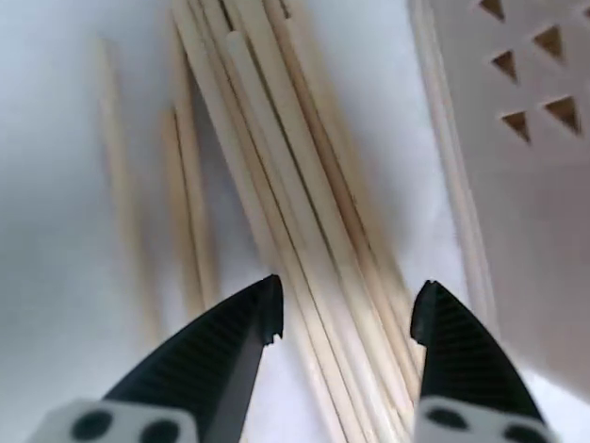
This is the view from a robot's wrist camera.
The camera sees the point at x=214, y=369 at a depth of 93 mm.
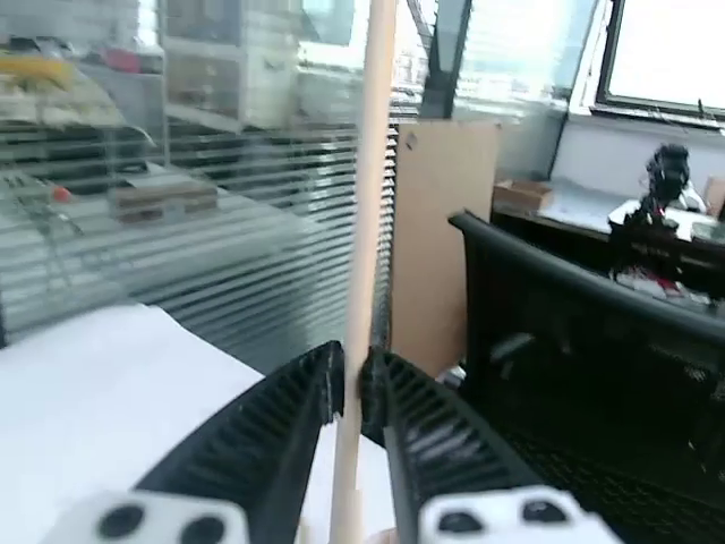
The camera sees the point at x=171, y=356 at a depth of 582 mm.
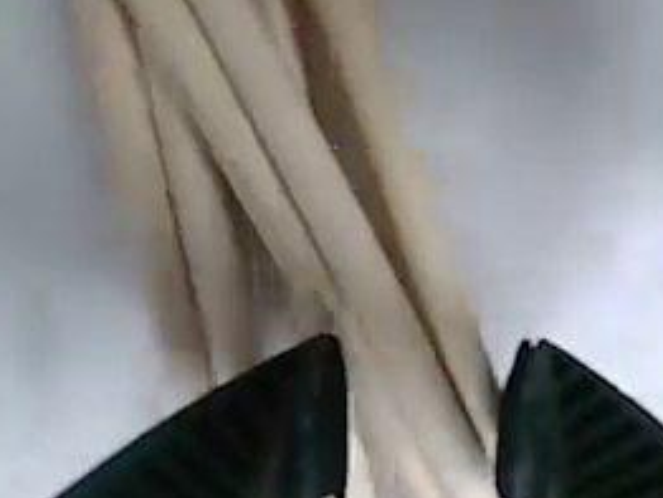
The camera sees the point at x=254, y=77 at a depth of 130 mm.
